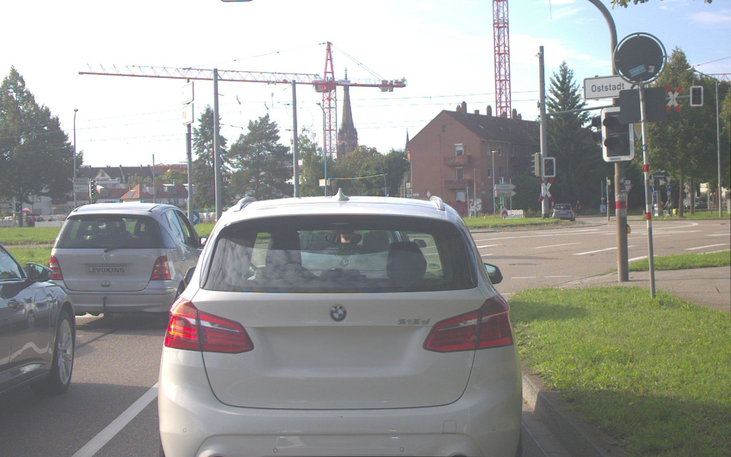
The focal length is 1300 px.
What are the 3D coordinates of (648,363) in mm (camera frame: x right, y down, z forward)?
(2356, 1143, 10746)

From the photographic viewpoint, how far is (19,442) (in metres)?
8.50

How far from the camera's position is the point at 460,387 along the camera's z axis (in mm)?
5854

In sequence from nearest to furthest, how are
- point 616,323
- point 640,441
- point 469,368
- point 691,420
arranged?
point 469,368 → point 640,441 → point 691,420 → point 616,323

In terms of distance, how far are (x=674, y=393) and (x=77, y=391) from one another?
191 inches

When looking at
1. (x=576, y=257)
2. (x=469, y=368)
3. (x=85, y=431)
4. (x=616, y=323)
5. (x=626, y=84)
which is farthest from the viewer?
(x=576, y=257)

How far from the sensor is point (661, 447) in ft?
23.2

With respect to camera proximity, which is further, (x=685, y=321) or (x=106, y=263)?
(x=106, y=263)

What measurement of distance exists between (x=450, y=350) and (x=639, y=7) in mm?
4562

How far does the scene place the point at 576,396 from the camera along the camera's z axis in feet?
30.1

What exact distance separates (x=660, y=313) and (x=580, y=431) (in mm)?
7860

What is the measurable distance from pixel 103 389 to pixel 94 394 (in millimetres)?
276

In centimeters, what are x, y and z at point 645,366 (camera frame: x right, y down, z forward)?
(231, 116, 1071)

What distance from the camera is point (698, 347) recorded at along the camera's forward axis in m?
11.7

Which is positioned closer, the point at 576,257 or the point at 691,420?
the point at 691,420

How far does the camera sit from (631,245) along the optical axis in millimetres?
38647

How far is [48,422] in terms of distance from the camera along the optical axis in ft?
30.5

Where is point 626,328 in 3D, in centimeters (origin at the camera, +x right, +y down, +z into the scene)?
(272, 107, 1348)

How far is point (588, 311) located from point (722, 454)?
886cm

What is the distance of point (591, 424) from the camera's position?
8.18 meters

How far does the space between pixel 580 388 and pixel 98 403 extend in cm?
366

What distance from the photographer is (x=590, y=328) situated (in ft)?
45.0

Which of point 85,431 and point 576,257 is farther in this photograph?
point 576,257
